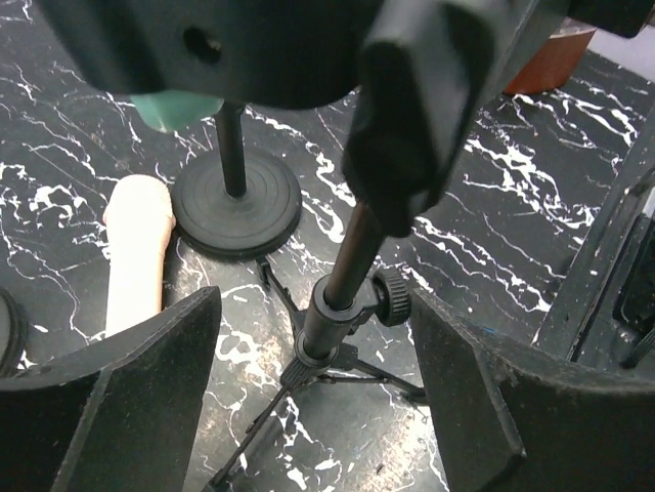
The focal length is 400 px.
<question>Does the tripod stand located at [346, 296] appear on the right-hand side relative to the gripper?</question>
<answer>yes</answer>
